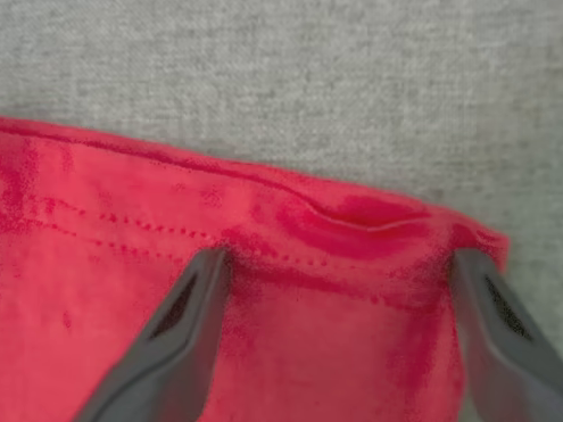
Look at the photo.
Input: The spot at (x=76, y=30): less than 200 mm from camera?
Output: Yep
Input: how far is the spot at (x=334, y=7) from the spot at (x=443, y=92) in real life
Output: 29 mm
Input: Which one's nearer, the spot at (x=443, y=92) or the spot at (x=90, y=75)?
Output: The spot at (x=443, y=92)
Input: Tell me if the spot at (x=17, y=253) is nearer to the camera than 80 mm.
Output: Nope
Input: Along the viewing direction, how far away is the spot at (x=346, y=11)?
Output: 114 mm
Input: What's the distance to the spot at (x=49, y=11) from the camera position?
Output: 134 mm
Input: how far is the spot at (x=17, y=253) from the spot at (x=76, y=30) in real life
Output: 52 mm
